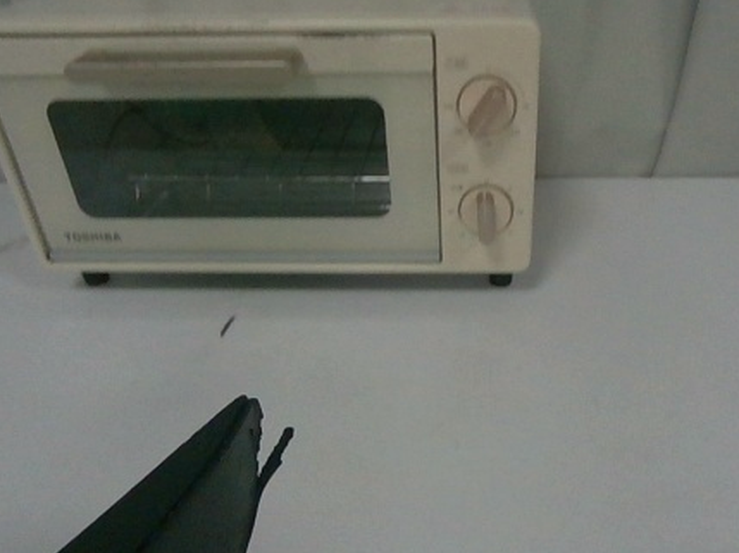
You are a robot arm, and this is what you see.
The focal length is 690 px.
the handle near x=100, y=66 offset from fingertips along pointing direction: 34.5 cm.
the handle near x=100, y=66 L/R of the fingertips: Left.
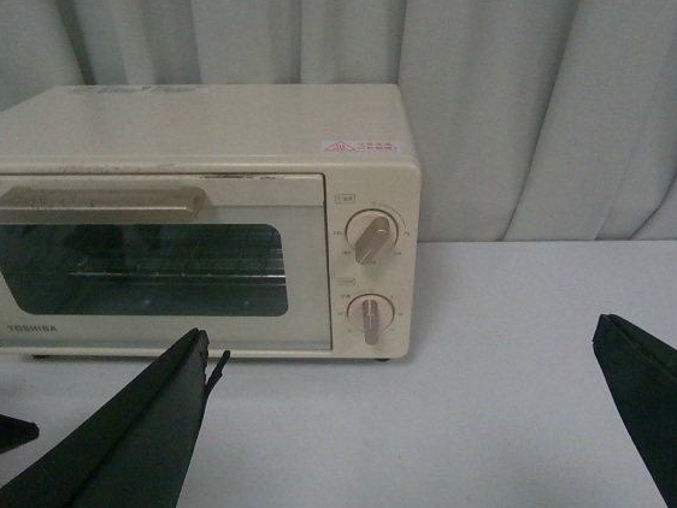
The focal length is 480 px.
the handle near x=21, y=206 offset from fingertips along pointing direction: 19.2 cm.
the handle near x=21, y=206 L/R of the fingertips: Left.
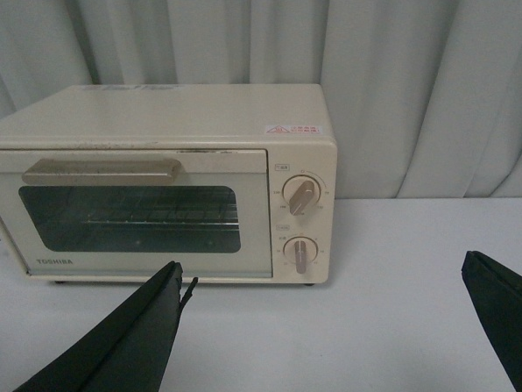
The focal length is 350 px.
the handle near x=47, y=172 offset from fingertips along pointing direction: 19.3 cm.
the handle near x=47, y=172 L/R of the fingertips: Left.
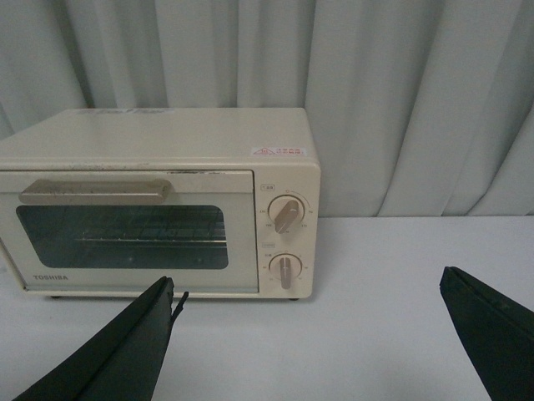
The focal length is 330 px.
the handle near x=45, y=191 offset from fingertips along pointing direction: 19.3 cm.
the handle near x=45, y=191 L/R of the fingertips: Left.
